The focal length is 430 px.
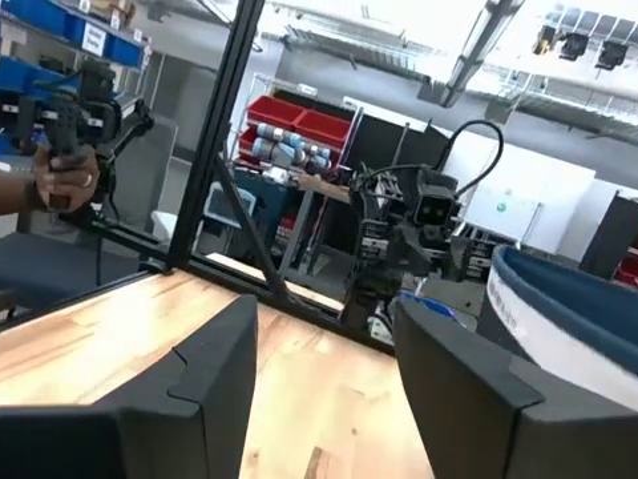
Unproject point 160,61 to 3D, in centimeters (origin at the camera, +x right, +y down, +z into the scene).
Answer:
(-162.0, -180.5, 426.8)

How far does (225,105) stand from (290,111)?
127.47 inches

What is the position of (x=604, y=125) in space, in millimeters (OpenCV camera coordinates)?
(2801, -1122, 4429)

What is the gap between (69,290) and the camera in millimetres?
1220

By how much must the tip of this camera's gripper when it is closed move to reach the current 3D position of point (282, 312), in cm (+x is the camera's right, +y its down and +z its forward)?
(-7.1, 11.3, 67.4)

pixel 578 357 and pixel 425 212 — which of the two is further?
pixel 425 212

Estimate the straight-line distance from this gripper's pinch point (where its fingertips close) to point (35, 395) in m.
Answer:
0.40

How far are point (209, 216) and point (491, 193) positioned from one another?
274.1cm

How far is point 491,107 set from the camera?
477.3cm

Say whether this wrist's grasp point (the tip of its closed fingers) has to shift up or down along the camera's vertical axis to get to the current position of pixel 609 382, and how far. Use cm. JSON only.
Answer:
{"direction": "down", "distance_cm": 4.3}

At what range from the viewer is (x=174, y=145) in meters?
1.62

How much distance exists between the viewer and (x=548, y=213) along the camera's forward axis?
403.0 centimetres

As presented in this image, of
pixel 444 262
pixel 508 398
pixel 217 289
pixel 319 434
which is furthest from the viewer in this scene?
pixel 217 289

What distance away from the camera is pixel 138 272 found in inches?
29.20

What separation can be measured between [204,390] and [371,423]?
52.4cm

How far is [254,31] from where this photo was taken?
2.443 feet

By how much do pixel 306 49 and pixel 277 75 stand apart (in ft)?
1.41

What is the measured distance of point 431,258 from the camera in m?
0.57

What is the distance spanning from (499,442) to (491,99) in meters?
5.28

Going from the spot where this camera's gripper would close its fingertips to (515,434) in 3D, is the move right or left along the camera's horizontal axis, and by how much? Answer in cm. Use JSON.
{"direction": "right", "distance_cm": 2.5}

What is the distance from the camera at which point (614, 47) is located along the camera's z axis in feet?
11.61

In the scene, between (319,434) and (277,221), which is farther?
(277,221)

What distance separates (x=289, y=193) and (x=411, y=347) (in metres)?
2.51

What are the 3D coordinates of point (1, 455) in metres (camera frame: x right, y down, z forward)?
(-0.026, 0.018, 0.033)

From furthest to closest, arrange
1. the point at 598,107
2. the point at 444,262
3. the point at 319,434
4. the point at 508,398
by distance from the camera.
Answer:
the point at 598,107
the point at 444,262
the point at 319,434
the point at 508,398

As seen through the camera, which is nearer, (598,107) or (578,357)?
(578,357)

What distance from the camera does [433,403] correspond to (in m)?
0.09
